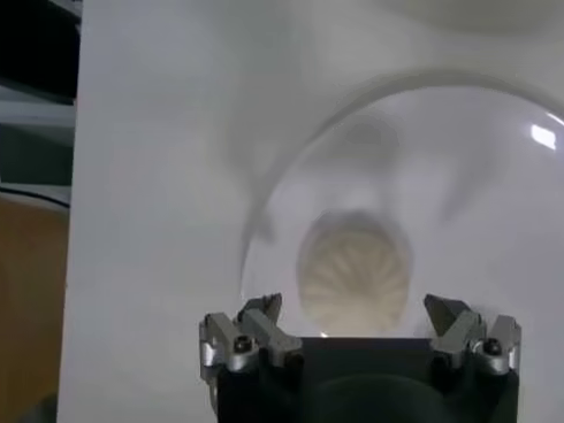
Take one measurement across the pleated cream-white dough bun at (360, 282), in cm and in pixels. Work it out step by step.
Real size ≈ 8.3 cm
Opposite edges: (298, 282), (408, 282)
Apparent size = 408 - 298 = 110 px
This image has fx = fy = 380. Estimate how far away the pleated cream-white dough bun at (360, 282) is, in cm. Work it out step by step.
Distance from the camera = focal length · real size / apparent size = 380 · 8.3 / 110 = 28.7 cm
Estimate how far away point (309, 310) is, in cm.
28.4
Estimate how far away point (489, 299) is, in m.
0.299
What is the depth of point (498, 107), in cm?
29.1
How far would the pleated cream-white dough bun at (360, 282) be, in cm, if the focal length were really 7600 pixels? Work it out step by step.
Distance from the camera = focal length · real size / apparent size = 7600 · 8.3 / 110 = 573.5 cm
